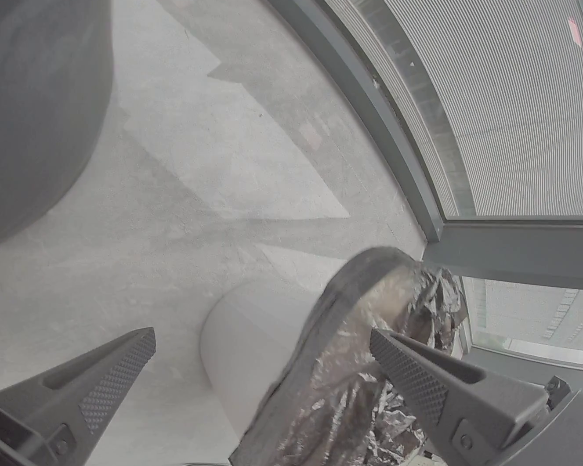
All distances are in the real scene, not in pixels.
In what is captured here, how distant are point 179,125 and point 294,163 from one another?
19.2cm

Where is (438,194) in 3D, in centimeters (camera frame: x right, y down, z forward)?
(44.8, -11.1, 63.2)

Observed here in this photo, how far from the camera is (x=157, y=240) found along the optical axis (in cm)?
24.6

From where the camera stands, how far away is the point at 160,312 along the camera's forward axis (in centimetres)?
25.1

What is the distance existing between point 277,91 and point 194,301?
1.153 ft

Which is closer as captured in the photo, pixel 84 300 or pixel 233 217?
pixel 84 300

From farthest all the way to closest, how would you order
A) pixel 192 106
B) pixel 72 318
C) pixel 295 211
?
pixel 295 211 > pixel 192 106 > pixel 72 318

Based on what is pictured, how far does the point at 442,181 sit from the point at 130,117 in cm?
72.9

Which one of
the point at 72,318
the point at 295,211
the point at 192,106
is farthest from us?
the point at 295,211

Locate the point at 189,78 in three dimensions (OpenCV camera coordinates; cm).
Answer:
(-13.5, -21.2, 25.1)

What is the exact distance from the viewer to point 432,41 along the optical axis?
0.307 meters

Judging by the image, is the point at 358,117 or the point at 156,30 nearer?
the point at 156,30

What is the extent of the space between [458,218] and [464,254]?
122 millimetres

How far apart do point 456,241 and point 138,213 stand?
817mm

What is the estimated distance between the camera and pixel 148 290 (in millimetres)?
242

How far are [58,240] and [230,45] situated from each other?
36.6 cm

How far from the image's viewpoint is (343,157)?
17.50 inches

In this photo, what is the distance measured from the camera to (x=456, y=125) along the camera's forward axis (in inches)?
16.91

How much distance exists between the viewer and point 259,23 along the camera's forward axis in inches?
12.04

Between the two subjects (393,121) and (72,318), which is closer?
(72,318)

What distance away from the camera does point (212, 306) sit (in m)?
0.294

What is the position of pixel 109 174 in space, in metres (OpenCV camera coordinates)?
(-0.207, -0.066, 0.205)

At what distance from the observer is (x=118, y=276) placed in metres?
0.219
